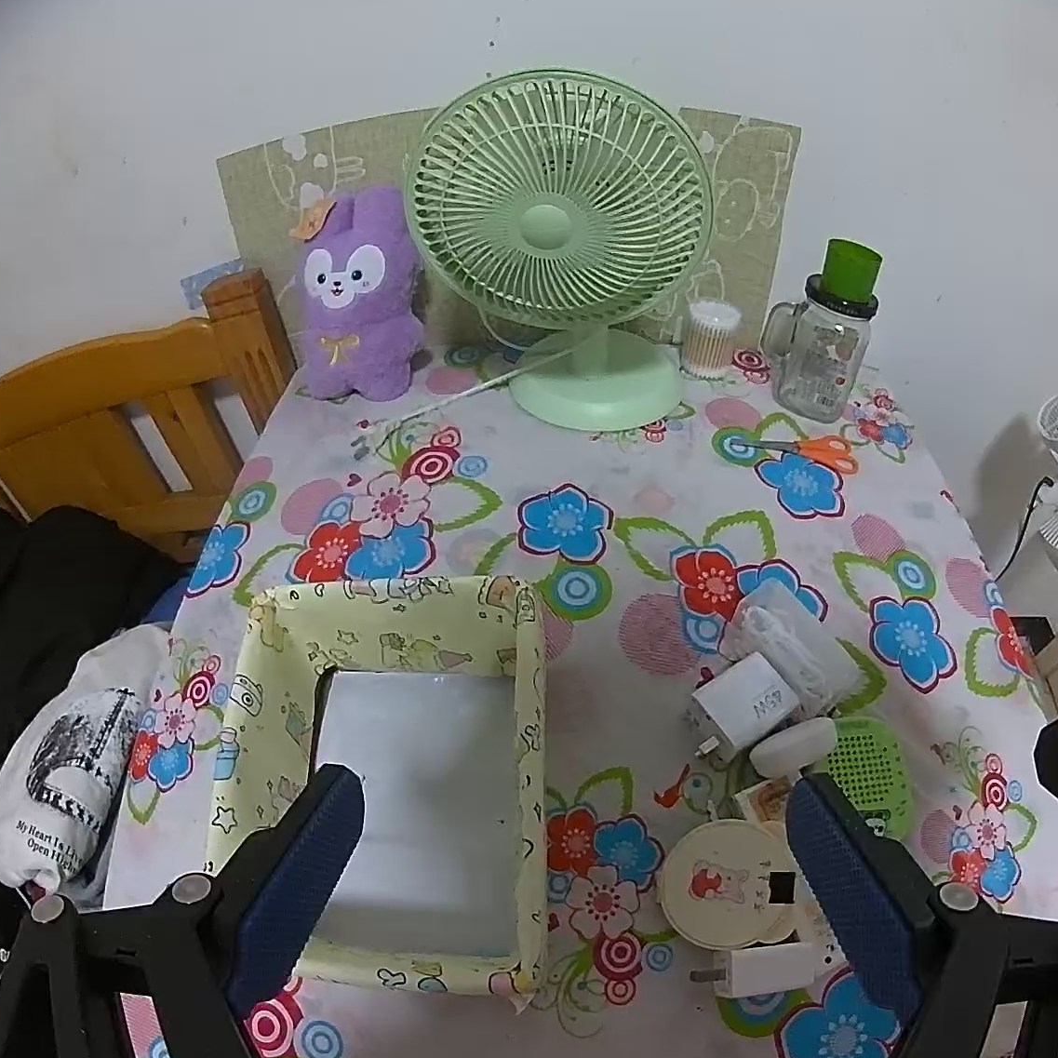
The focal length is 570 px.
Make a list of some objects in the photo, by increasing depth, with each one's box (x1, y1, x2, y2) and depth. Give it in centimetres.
1. white charger: [690, 941, 827, 998], 23.6 cm
2. green desk fan: [406, 70, 712, 431], 29.7 cm
3. green plastic basket: [815, 716, 912, 840], 32.6 cm
4. white charger: [690, 651, 800, 768], 32.9 cm
5. purple plush toy: [298, 185, 424, 401], 44.9 cm
6. glass jar: [760, 239, 882, 423], 46.7 cm
7. orange scissors: [744, 435, 859, 475], 50.2 cm
8. cotton swab container: [681, 300, 742, 380], 53.9 cm

